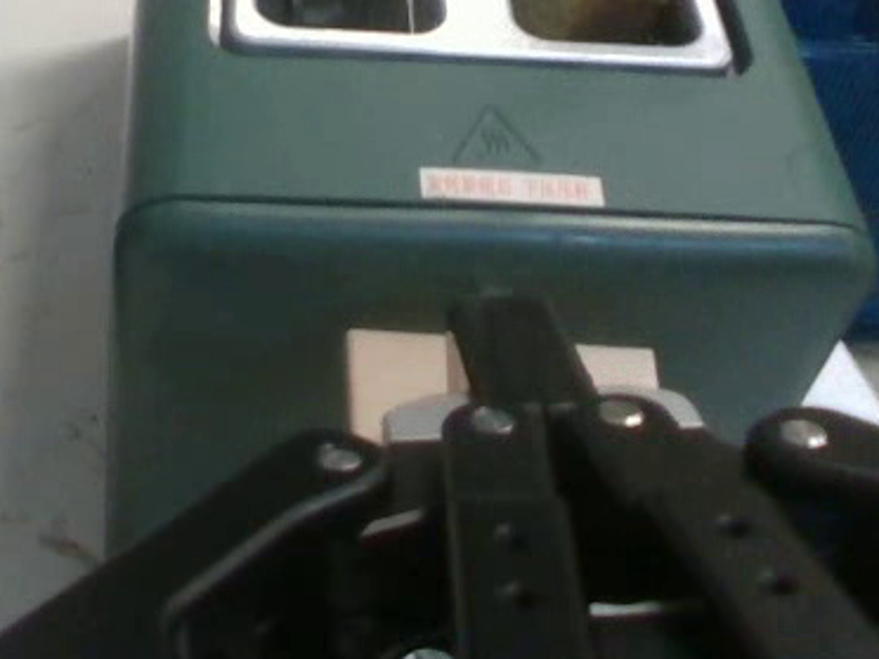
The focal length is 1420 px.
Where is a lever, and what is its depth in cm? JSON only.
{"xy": [402, 376], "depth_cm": 22.3}
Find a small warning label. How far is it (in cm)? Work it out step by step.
Position in the image: (511, 183)
Opposite edges: (418, 182), (602, 191)
Size in pixels = sqrt((602 - 418)**2 + (191 - 182)**2) = 184 px
Real size ~ 3.0 cm
Depth = focal length * real size / size in pixels = 1420 * 3.0 / 184 = 23.2 cm
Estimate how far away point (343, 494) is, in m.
0.131
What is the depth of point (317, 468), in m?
0.135
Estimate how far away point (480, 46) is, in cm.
25.3
